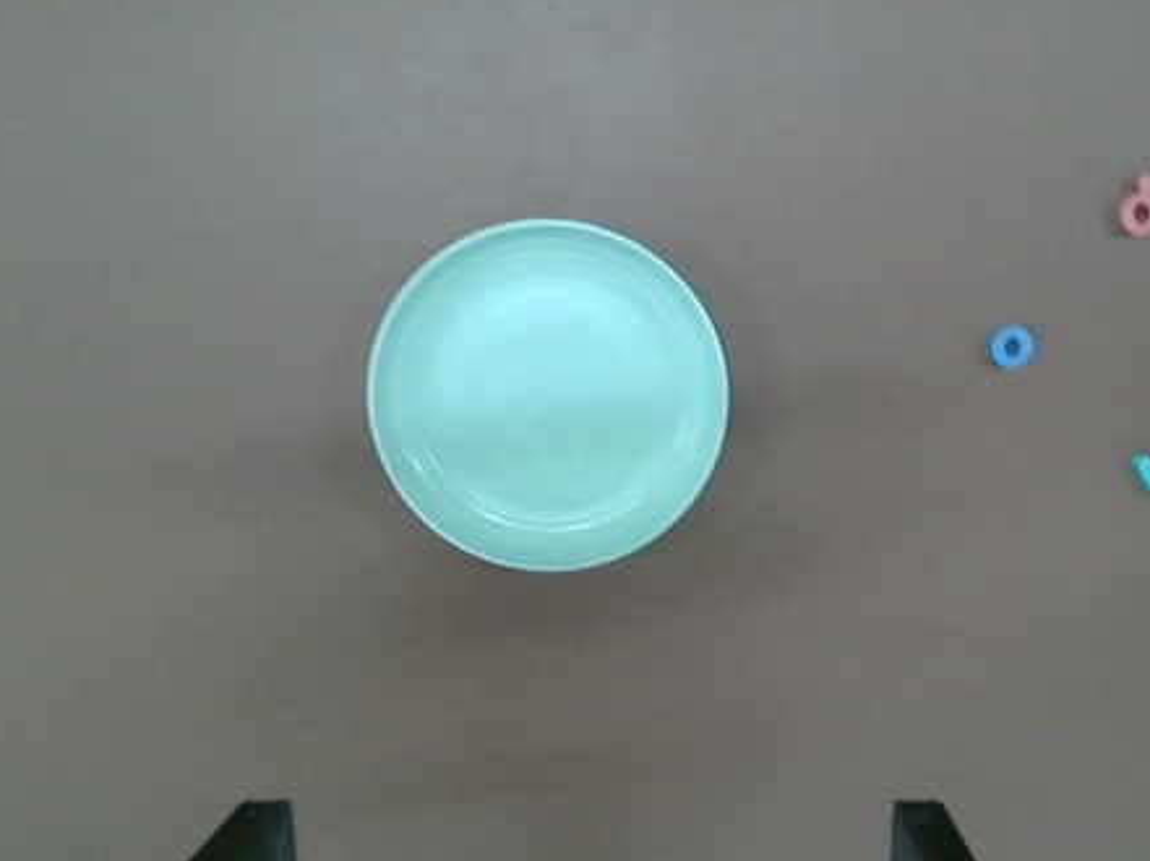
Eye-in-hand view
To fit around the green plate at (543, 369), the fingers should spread 7.7 inches.
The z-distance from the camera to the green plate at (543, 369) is 22.5 inches.
